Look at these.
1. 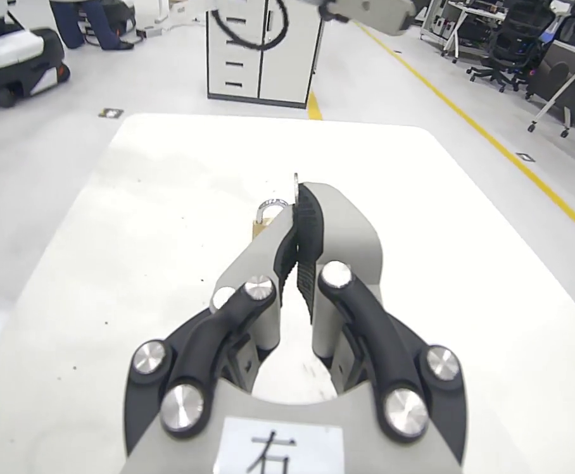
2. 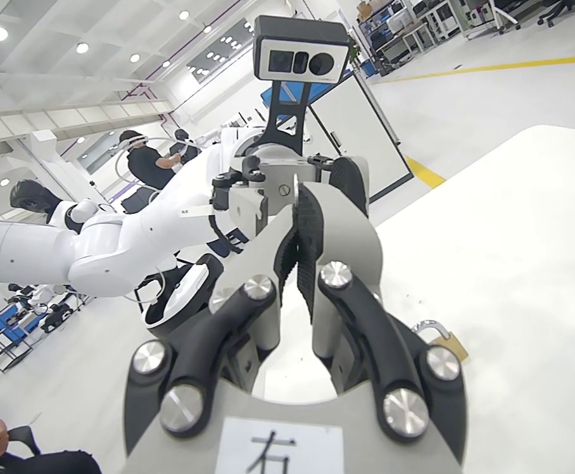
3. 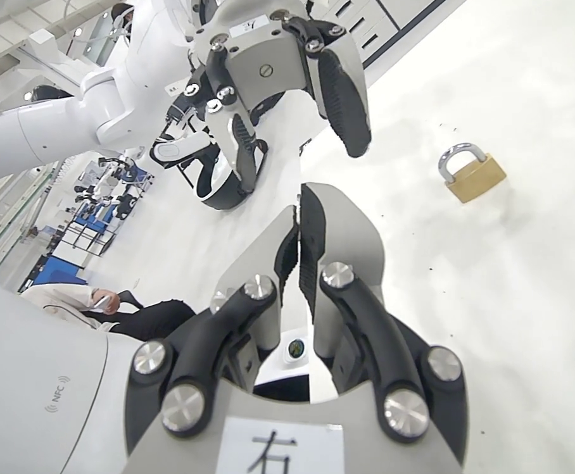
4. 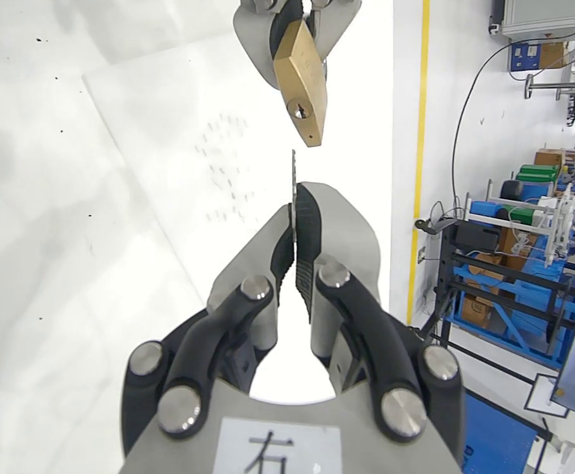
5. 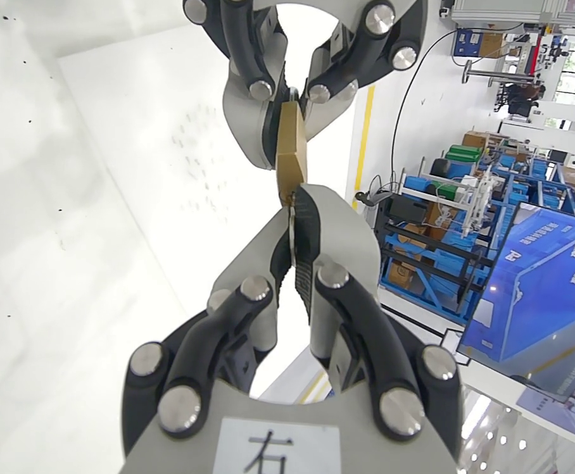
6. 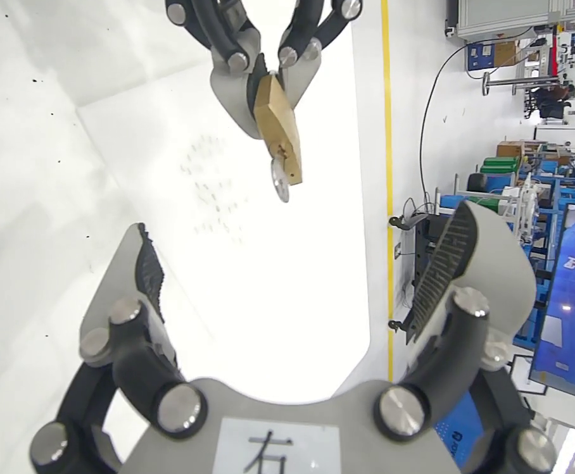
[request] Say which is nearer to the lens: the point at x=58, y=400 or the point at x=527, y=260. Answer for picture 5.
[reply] the point at x=58, y=400
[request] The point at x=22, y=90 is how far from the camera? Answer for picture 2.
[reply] 421.3cm
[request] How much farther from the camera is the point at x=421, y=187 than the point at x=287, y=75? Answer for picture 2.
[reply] 191.0cm
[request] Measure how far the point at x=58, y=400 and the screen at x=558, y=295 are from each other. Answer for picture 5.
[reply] 248.3cm
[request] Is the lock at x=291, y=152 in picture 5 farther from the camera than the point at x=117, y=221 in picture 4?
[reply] no
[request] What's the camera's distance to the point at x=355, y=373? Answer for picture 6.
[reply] 239.2cm
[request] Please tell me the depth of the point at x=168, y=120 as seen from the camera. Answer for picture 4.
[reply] 24.4cm
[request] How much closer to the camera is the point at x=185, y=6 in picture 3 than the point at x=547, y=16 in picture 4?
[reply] 184.7cm
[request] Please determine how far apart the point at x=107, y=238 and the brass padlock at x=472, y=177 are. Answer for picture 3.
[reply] 583.1cm
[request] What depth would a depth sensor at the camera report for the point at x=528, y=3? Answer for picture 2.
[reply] 378.2cm
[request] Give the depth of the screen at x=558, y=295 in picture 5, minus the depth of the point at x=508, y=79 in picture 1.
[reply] -187.9cm
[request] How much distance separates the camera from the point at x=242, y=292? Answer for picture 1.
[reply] 8.8cm
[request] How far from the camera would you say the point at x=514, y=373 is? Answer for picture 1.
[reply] 27.9cm
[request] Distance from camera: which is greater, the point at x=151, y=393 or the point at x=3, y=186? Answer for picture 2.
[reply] the point at x=3, y=186
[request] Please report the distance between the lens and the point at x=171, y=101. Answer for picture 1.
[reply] 215.1cm
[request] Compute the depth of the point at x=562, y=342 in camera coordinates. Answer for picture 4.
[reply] 215.5cm
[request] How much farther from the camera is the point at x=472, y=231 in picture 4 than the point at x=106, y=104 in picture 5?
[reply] 194.5cm
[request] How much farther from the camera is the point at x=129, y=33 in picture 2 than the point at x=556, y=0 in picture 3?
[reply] 464.4cm
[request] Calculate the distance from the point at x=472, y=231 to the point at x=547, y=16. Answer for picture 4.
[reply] 185.6cm
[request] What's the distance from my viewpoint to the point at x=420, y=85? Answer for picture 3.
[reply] 40.6cm
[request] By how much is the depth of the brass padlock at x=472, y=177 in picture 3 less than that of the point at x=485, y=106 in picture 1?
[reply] 271.1cm
